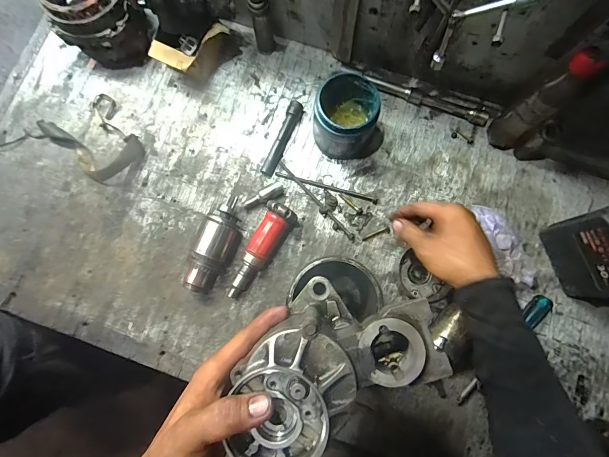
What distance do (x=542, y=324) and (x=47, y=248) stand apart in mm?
775

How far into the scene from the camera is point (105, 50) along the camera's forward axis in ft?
1.85

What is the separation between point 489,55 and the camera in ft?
1.63

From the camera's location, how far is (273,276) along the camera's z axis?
20.76 inches

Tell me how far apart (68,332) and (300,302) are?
39.7 centimetres

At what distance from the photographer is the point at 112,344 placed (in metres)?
0.51

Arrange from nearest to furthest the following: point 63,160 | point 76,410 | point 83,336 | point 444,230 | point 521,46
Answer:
point 444,230 → point 521,46 → point 83,336 → point 63,160 → point 76,410

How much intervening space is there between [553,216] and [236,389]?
55.0 cm

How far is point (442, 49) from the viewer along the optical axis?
1.368 feet

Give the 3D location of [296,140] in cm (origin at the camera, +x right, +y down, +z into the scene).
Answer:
(-1.4, -14.8, 57.3)

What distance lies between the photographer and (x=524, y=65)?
0.48 metres

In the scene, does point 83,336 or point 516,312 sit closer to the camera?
point 516,312

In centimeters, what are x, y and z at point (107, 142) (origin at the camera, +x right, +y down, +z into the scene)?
(-32.9, -14.3, 57.4)

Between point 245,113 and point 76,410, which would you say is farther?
point 76,410

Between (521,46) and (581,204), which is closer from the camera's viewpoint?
(521,46)

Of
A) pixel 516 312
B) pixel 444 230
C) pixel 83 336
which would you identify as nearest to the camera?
pixel 516 312

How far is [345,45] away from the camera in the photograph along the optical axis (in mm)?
558

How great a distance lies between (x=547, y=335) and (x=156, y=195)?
64.3 centimetres

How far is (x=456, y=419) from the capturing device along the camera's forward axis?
1.616ft

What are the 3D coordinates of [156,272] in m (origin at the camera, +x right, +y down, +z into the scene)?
(-0.230, 0.068, 0.535)

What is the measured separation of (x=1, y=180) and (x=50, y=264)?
0.574ft

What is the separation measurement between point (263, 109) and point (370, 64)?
20.0 centimetres

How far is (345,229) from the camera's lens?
54.2cm
